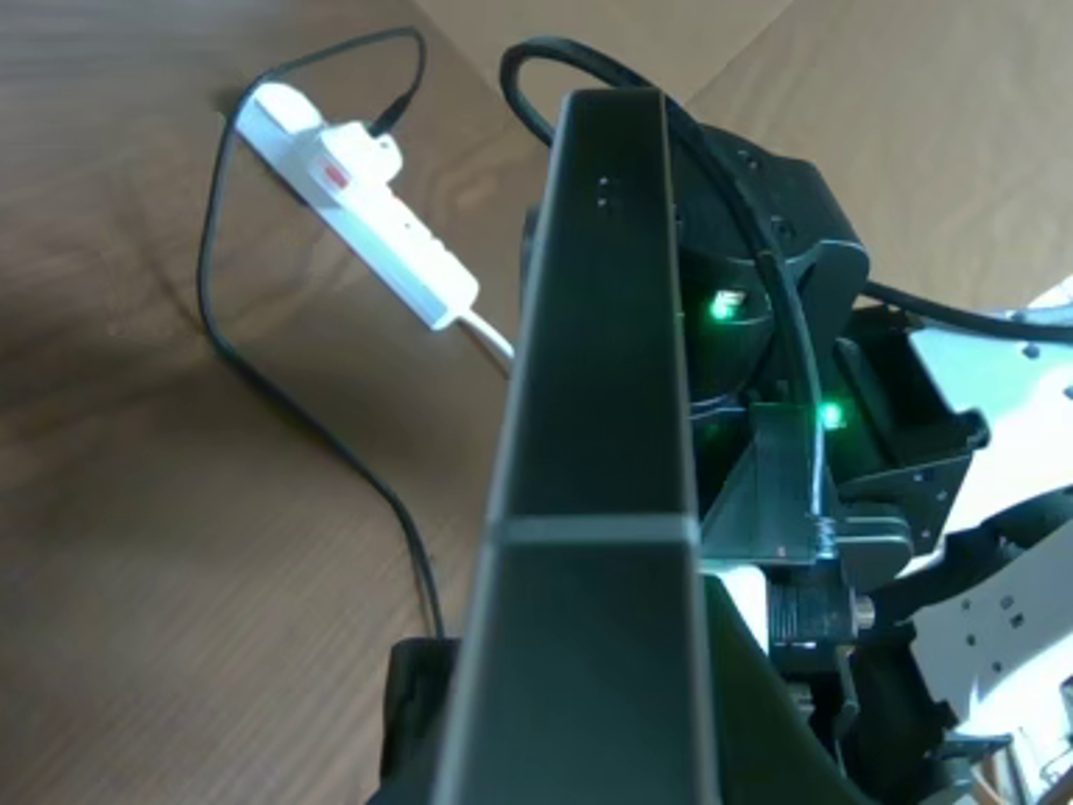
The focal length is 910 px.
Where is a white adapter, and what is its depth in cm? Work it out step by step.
Location: (336, 160)
Edge pixels: (262, 83), (474, 295)
Span in the image = sqrt((474 - 262)^2 + (295 - 83)^2) = 300 px
Real span ≈ 20.3 cm
Distance from the camera = focal length * real span / span in the image = 910 * 20.3 / 300 = 61.6 cm
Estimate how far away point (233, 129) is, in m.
0.602
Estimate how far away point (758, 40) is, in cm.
93.5
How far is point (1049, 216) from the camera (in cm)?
92.8
